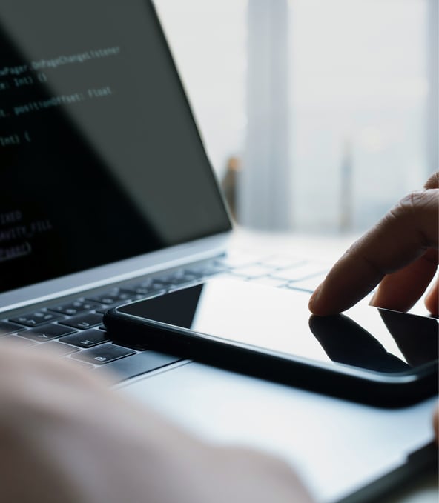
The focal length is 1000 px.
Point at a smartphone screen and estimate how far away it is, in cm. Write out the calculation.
Location: (295, 325)
Edges: (119, 307), (437, 347)
Apparent size = √((437 - 119)² + (347 - 307)²) = 321 px
Actual size ≈ 11.5 cm
Depth = focal length · actual size / apparent size = 1000 · 11.5 / 321 = 35.8 cm
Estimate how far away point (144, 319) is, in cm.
37.2
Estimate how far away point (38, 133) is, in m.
0.463
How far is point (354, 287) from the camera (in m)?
0.390
